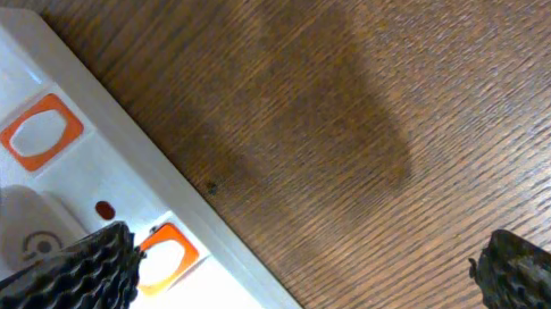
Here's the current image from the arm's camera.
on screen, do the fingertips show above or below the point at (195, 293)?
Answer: above
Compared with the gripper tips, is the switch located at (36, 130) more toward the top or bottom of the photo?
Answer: top
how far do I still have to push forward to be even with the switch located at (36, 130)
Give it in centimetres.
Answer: approximately 3.0 cm
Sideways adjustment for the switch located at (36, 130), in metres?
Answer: 0.087 m to the left
